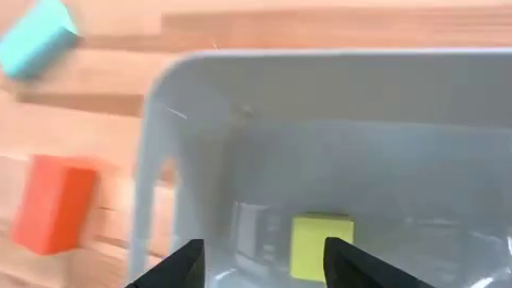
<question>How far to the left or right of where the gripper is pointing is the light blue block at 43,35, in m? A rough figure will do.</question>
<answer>left 0.15</answer>
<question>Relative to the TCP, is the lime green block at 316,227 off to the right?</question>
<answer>yes</answer>
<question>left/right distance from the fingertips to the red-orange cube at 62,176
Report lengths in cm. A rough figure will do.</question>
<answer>left 12</answer>
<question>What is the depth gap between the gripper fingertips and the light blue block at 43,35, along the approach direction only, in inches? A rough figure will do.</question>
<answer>7</answer>
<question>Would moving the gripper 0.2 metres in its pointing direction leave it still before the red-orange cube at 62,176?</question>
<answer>no</answer>
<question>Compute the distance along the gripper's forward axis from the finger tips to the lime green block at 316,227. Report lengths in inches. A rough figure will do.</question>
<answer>2</answer>
